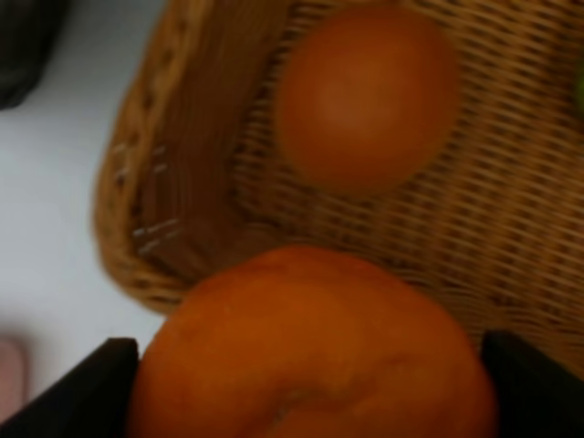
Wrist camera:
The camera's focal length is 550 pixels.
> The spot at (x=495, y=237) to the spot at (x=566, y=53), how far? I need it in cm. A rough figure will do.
8 cm.
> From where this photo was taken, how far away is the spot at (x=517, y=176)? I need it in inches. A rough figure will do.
9 in.
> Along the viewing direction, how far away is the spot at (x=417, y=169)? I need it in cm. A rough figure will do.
19 cm.
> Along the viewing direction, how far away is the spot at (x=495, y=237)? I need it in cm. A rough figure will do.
23 cm.
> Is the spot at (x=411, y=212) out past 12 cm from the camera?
Yes.
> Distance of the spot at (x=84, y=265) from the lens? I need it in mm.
235 mm.
